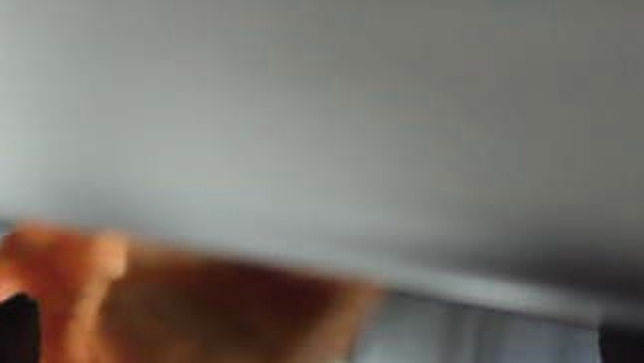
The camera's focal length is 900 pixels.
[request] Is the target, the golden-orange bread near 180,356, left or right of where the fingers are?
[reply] left
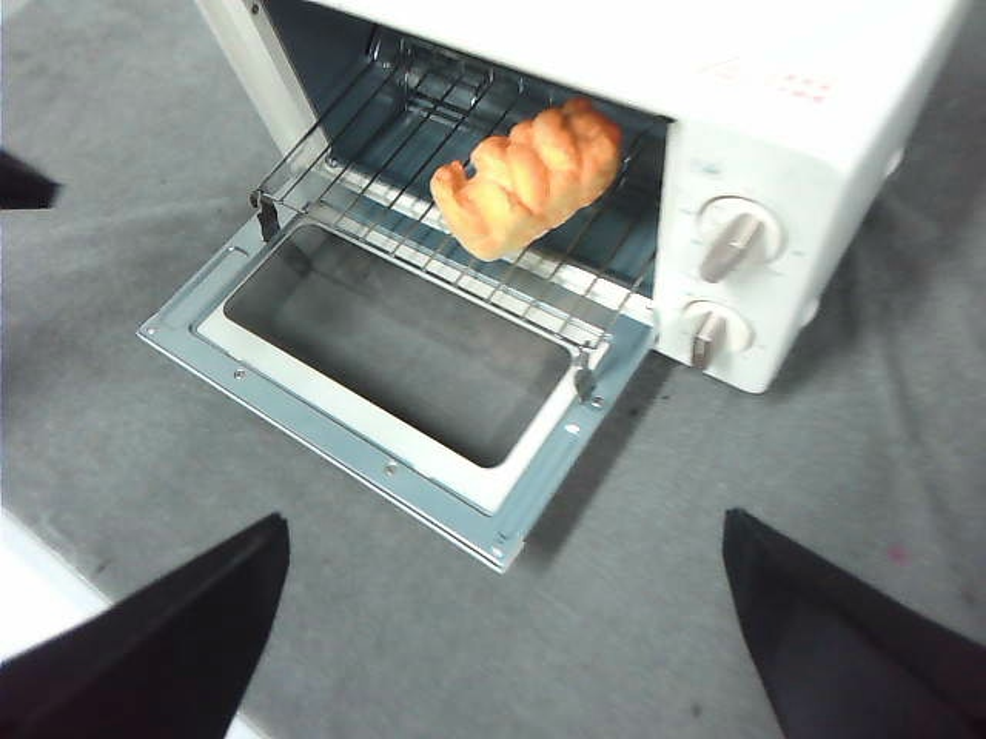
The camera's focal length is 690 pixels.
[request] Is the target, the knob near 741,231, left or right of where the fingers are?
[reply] right
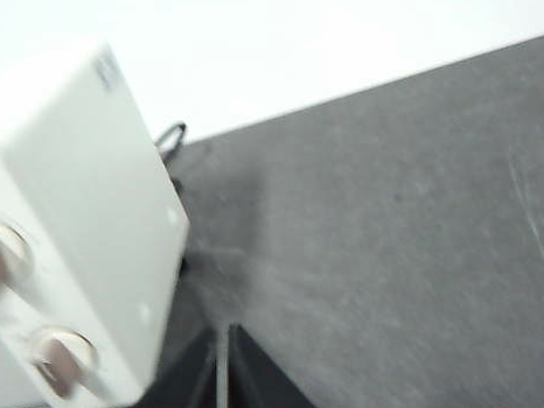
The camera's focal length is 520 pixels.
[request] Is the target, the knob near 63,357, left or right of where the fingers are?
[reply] left
